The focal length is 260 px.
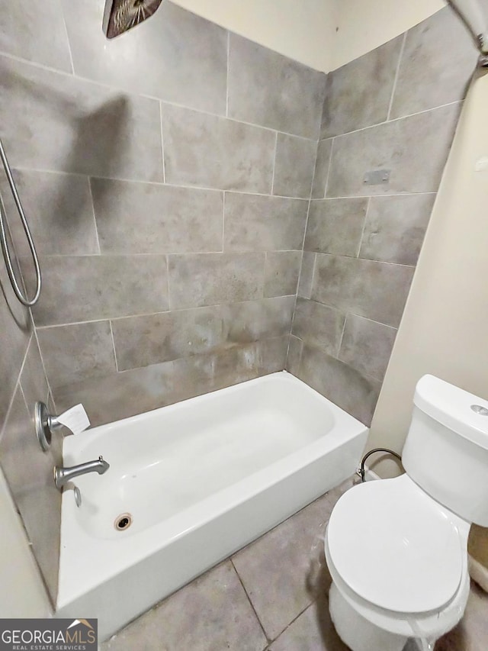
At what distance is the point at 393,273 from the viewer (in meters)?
1.24

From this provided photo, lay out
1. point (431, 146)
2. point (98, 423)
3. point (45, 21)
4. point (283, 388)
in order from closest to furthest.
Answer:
1. point (45, 21)
2. point (431, 146)
3. point (98, 423)
4. point (283, 388)

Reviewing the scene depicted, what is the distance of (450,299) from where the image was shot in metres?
1.07

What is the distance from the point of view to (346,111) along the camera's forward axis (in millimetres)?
1312

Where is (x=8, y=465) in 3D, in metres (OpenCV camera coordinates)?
(-0.50, 0.30, 0.56)

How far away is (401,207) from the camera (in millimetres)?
1161

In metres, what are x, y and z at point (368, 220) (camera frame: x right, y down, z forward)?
(0.61, -0.51, 1.29)

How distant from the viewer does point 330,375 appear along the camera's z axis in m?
1.64

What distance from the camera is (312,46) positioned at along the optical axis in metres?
1.28

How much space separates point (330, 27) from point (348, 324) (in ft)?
4.83

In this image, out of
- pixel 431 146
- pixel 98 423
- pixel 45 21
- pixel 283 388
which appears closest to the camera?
pixel 45 21

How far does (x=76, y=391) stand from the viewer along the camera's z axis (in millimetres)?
1250

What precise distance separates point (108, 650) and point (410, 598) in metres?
0.99

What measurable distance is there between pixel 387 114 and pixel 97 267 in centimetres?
143

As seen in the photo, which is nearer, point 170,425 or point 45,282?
point 45,282

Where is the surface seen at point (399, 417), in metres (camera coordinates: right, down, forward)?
(0.78, 0.46, 1.33)

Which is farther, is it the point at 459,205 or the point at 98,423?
the point at 98,423

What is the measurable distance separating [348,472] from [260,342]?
0.92m

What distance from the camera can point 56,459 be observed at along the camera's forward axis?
108cm

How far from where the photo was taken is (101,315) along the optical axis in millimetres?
1197

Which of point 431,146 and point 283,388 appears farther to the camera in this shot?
point 283,388

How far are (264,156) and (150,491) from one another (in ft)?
5.98

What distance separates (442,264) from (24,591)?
1604 mm
